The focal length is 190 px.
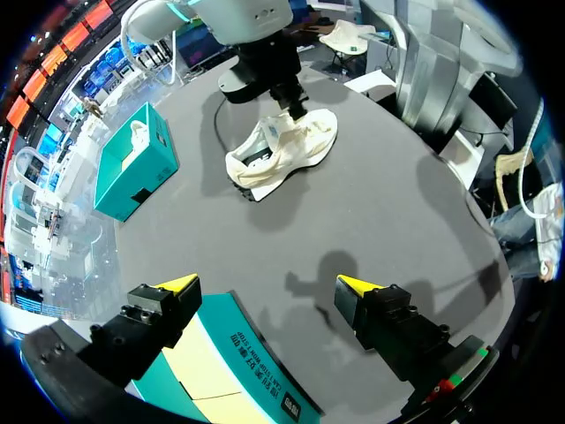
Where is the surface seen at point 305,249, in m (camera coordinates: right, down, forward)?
(0.055, 0.074, 0.355)

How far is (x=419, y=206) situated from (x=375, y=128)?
23.3 cm

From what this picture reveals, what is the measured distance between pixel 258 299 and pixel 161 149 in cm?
47.1

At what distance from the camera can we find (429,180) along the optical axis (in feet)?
1.09

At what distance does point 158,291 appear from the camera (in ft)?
0.22

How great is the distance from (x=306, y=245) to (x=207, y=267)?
221 mm

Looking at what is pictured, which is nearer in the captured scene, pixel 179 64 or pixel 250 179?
pixel 250 179

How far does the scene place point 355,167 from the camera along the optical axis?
15.31 inches

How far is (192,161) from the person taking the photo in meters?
0.51

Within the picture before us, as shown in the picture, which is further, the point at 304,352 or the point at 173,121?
the point at 173,121

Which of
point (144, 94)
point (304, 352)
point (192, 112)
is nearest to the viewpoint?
point (304, 352)

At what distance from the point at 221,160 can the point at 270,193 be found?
183mm

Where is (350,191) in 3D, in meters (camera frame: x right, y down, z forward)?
(0.156, -0.043, 0.373)

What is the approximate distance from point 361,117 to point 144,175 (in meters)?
0.64

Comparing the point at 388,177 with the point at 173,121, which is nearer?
the point at 388,177

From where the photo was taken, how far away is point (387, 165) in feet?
1.22

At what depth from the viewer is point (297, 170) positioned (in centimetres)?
41.7

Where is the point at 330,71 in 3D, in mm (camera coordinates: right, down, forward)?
(634, -1632, 1676)

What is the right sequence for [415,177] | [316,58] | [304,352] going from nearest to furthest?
[304,352] → [415,177] → [316,58]

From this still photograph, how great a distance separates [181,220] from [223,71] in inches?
29.81

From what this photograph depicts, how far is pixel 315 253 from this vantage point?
348 mm

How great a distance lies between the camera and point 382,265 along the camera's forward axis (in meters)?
0.31

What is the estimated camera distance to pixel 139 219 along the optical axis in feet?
1.60
